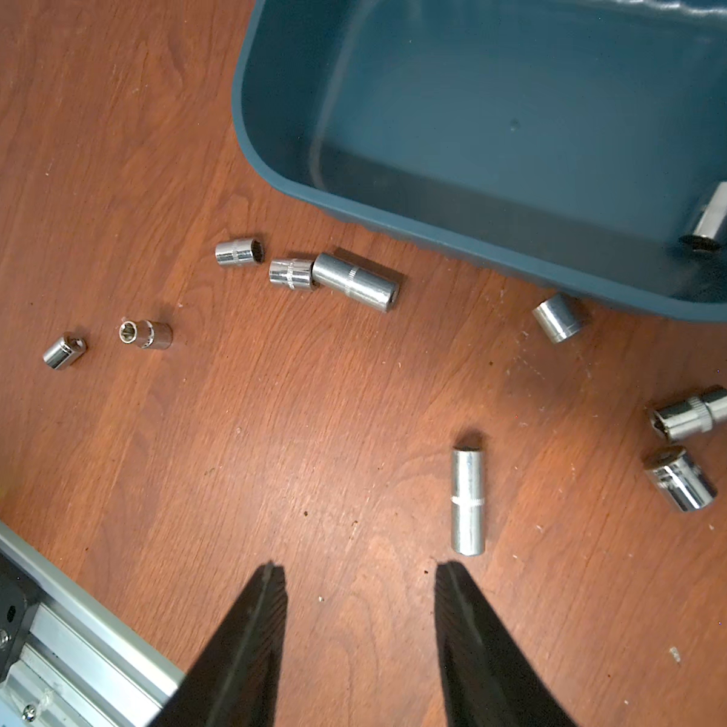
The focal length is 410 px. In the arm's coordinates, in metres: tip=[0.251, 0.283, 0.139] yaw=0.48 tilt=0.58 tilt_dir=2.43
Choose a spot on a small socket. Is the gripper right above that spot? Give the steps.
Small socket: at (146, 334)
Going straight down, the gripper lands at: (428, 479)
Error right in the image ~ -0.169 m
Error up in the image ~ 0.076 m
Image right, in the arm's axes = (cos(yaw), sin(yaw)) = (cos(0.48), sin(0.48)) = (0.887, 0.462)
Image up, in the arm's axes = (-sin(yaw), cos(yaw)) = (-0.462, 0.887)
Move = error right * image right + error up * image up = -0.169 * (0.887, 0.462) + 0.076 * (-0.462, 0.887) = (-0.185, -0.011) m
Goal = tip + move = (0.251, 0.283) + (-0.185, -0.011) = (0.066, 0.272) m
Length of the move = sqrt((-0.185)**2 + (-0.011)**2) = 0.185 m
Lined up (within 0.02 m)? 0.185 >= 0.02, so no
